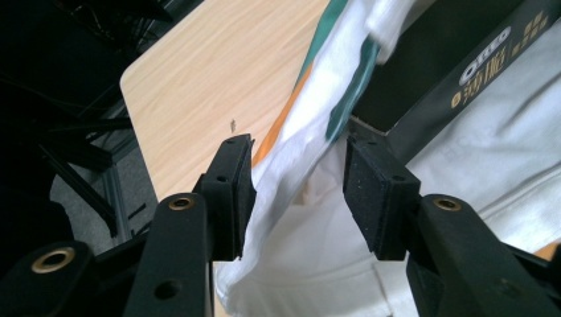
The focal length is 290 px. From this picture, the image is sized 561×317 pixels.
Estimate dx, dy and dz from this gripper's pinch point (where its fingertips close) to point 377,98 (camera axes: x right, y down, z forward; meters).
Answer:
(0.052, -0.045, 0.069)

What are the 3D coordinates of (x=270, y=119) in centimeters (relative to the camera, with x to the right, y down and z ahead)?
(-0.8, -3.8, 28.4)

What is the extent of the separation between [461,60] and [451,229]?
14.5cm

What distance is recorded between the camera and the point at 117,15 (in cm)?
159.0

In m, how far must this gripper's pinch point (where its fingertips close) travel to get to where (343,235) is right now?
0.10

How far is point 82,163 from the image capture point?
4.027 feet

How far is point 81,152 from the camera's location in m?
1.20

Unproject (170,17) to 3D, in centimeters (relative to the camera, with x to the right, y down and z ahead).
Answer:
(-52.1, -67.2, 136.1)

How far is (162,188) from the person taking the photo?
1.003 ft

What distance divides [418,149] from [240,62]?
0.22 m

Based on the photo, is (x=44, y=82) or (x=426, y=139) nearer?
(x=426, y=139)

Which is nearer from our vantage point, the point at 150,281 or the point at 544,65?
the point at 150,281

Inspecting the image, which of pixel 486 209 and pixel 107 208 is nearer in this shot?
pixel 486 209

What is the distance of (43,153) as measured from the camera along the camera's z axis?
1095 millimetres

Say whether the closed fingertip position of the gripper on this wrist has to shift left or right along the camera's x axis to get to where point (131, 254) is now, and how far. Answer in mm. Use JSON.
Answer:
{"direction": "left", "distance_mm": 46}

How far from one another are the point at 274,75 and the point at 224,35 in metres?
0.11

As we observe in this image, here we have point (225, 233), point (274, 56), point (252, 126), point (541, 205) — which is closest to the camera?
point (225, 233)

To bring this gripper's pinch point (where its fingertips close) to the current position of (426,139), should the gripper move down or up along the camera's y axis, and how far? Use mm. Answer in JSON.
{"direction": "up", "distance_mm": 20}

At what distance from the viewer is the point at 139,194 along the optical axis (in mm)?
1173

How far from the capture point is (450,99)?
18.6cm

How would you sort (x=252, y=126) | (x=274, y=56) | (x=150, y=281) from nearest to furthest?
(x=150, y=281), (x=252, y=126), (x=274, y=56)

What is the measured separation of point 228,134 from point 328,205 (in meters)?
0.14

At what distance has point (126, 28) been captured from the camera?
1.61 m

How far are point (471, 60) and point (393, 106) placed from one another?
0.180 feet

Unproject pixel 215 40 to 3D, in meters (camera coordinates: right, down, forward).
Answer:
(-0.081, -0.150, 0.363)

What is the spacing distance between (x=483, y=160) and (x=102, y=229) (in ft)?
4.35

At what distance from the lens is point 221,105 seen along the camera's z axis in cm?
31.7
